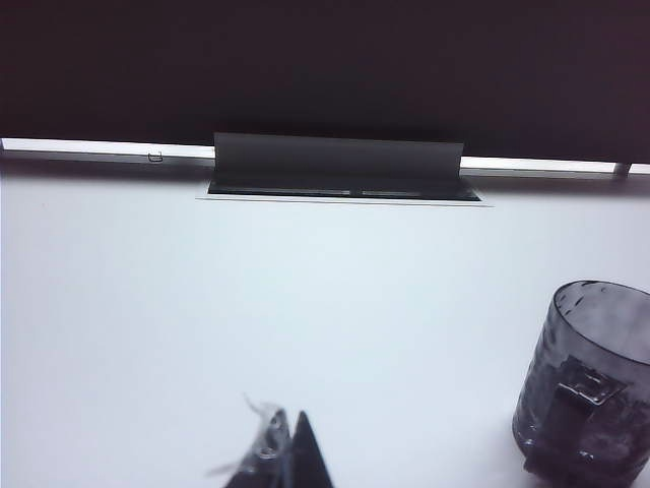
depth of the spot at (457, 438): 28.5cm.
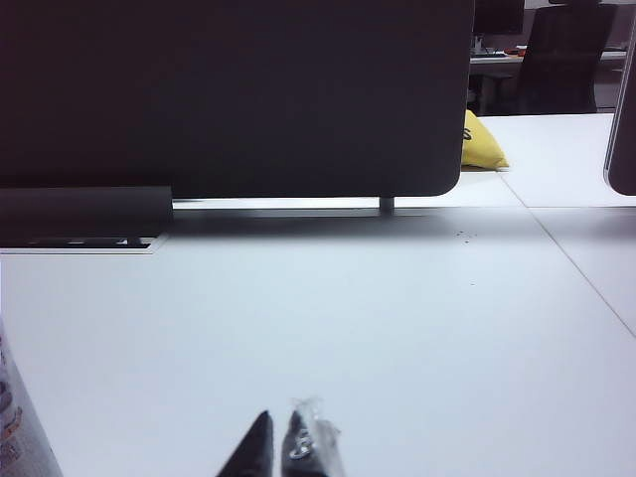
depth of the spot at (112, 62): 60.2cm.
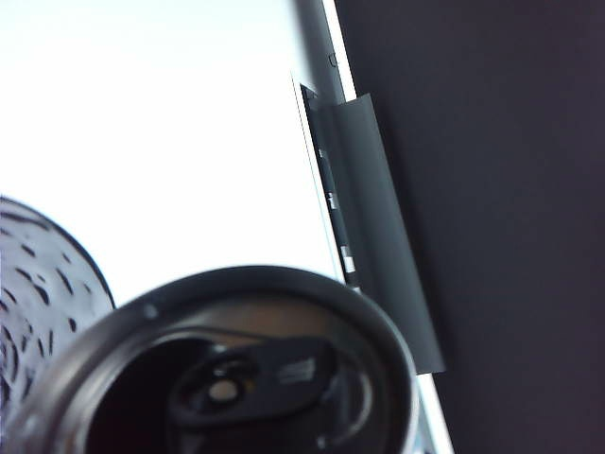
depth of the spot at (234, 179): 35.7cm.
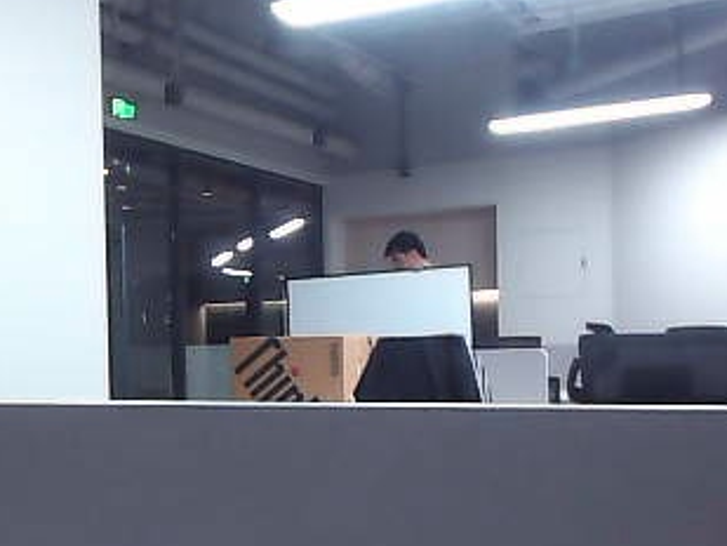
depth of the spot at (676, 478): 59.1cm.
